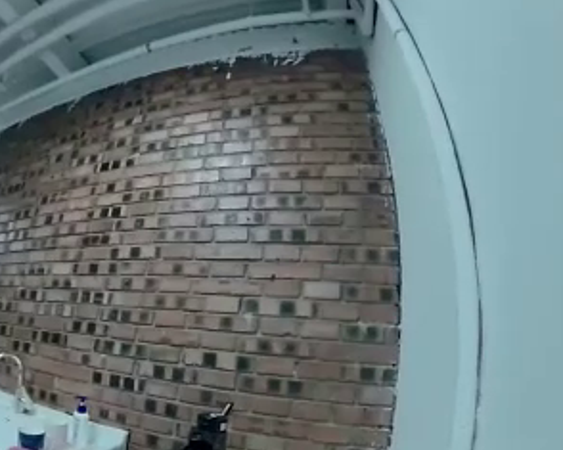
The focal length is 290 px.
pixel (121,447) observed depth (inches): 25.6
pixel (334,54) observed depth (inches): 53.8
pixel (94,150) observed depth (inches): 49.5
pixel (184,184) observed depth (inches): 43.5
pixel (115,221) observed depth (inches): 42.0
